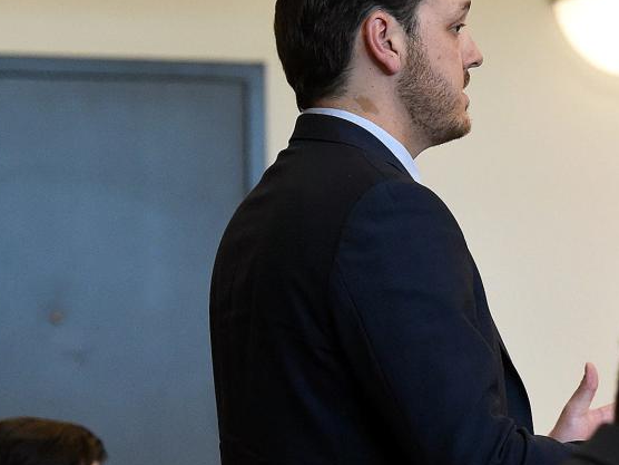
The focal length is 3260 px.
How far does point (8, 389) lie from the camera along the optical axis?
28.0ft

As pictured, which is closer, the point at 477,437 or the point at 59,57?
the point at 477,437

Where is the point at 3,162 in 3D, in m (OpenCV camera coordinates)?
(-0.80, -0.18, 8.59)

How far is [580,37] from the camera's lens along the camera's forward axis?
912 cm

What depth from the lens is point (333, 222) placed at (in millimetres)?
3739

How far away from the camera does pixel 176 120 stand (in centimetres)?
877

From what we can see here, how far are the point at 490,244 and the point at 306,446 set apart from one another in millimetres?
5411

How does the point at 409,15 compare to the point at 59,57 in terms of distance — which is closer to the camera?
the point at 409,15

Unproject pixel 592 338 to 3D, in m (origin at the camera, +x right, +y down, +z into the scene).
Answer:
(0.80, 0.30, 9.20)

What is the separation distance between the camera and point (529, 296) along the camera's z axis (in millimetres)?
9160

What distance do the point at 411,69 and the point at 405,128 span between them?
2.9 inches

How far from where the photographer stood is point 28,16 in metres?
8.66

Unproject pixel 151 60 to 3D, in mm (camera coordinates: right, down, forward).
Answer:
(-422, -459, 8739)

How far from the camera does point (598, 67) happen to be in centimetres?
918

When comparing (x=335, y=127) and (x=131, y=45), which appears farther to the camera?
(x=131, y=45)

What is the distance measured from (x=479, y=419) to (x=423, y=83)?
63 cm

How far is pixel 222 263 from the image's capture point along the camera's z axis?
4.04 metres

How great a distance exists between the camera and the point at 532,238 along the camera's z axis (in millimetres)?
9178

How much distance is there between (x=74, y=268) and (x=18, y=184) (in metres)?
0.26

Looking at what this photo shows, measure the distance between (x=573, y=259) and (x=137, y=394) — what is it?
1.39 meters

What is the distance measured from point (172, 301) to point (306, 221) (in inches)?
194
